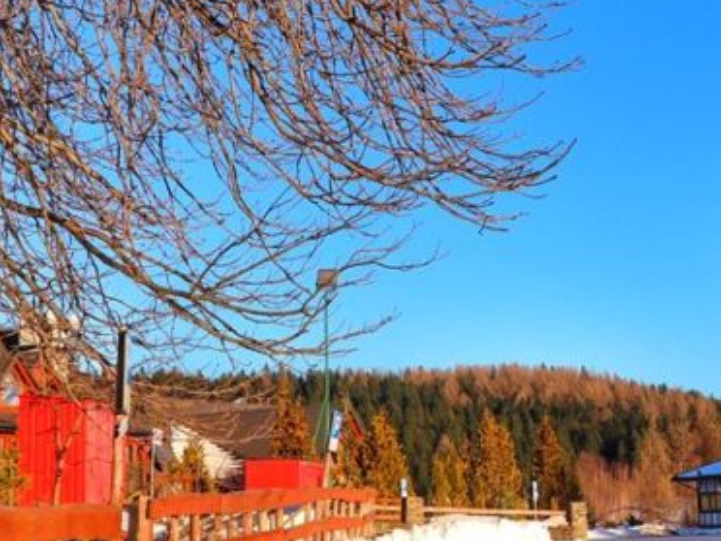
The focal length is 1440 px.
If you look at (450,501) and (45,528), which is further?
(450,501)

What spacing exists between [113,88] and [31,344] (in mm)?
1926

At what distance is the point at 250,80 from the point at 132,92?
80cm

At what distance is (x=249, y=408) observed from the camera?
11365 mm

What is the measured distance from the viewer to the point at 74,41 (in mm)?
10529

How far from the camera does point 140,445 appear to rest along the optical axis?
1321 inches

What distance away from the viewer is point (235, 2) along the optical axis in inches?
389

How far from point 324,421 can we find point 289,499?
21.5 meters

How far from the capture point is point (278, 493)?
17700 millimetres

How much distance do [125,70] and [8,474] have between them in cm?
2911

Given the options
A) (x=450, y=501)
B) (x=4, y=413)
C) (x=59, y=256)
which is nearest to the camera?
(x=59, y=256)

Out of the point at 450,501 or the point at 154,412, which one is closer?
the point at 154,412

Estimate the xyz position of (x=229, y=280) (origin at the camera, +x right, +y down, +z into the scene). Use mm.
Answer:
(-905, 72, 10473)

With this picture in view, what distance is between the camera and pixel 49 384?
12216 mm

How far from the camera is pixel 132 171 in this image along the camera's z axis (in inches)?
398

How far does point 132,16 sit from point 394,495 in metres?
64.7

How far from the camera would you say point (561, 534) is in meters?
41.0

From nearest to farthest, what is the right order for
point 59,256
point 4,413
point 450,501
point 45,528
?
1. point 45,528
2. point 59,256
3. point 4,413
4. point 450,501

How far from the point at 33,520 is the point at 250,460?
5955 cm

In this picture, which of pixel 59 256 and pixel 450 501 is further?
pixel 450 501

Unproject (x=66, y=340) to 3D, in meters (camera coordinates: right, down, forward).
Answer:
(-2.10, 0.51, 10.93)

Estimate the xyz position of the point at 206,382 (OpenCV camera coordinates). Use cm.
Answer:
(-127, 95, 1242)

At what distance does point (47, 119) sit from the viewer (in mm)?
10131
